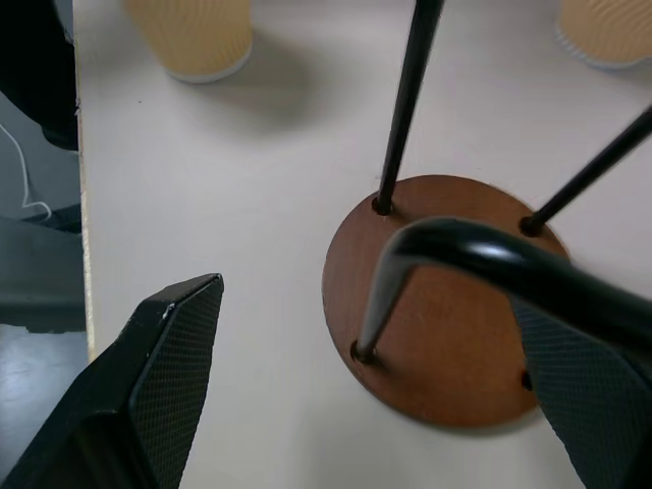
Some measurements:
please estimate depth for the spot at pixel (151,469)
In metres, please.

0.061 metres

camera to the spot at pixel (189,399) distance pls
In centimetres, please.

7.6 centimetres

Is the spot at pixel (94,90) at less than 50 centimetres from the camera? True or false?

true

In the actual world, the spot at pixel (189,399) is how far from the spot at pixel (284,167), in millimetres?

140 millimetres

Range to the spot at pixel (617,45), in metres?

0.217 metres

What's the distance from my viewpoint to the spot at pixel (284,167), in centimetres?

19.9 centimetres

